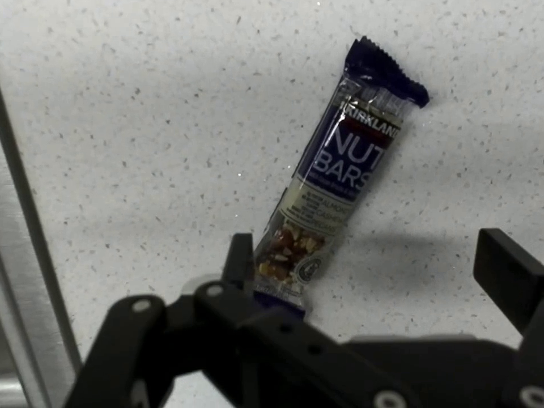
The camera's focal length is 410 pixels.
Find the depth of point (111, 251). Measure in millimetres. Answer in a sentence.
From the viewpoint of this photo, point (111, 251) is 256 millimetres away.

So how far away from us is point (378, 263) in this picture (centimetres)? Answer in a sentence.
Point (378, 263) is at a depth of 24.7 centimetres.

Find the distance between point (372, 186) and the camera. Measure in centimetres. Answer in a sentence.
Seen from the camera, point (372, 186) lies at a depth of 23.0 centimetres.

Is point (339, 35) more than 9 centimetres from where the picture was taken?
Yes

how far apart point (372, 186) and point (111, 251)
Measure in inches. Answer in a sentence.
The segment joining point (372, 186) and point (111, 251) has a length of 6.3 inches.

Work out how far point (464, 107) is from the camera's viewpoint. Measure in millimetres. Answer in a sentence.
From the viewpoint of this photo, point (464, 107) is 211 millimetres away.

